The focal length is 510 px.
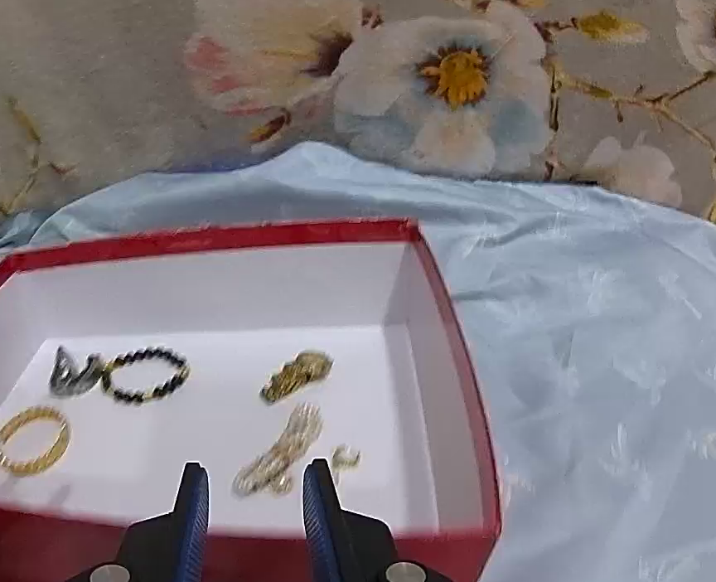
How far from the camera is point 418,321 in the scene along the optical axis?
13.69 inches

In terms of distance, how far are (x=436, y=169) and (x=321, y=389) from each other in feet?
0.942

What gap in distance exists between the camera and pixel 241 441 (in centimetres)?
29.9

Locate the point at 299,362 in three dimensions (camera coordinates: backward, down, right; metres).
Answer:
(-0.343, 0.048, -0.039)

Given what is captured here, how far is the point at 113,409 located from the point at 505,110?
44.0 centimetres

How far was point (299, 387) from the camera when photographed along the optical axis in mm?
339

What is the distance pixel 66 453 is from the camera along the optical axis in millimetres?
284

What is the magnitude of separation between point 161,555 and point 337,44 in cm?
46.3

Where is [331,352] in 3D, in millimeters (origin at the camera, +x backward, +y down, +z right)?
(-372, 45, -19)

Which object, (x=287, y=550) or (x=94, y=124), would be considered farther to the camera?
(x=94, y=124)

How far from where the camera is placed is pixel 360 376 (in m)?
0.350

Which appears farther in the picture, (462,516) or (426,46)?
(426,46)

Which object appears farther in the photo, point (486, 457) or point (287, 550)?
point (486, 457)

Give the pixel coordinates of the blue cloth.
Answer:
[708, 460]

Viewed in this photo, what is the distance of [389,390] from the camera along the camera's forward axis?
33.8cm

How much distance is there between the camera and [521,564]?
0.225 metres

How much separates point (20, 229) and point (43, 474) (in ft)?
1.429

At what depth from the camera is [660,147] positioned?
0.468m
